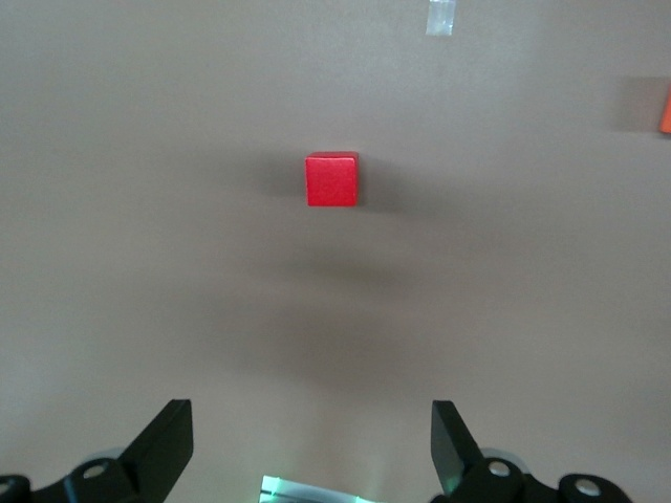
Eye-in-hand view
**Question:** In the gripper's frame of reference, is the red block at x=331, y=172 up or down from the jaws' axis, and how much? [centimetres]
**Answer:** Moving 12.3 cm up aligns it.

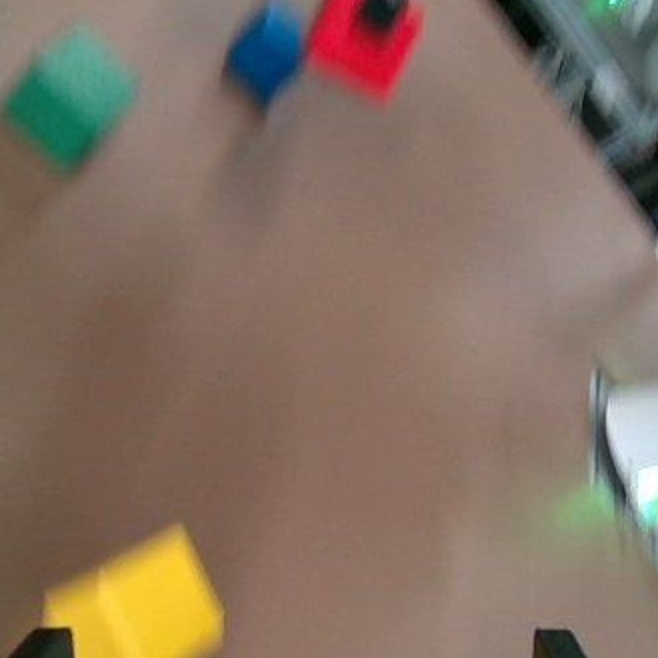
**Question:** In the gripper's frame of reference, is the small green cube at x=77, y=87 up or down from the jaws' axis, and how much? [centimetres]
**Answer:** Moving 19.0 cm up aligns it.

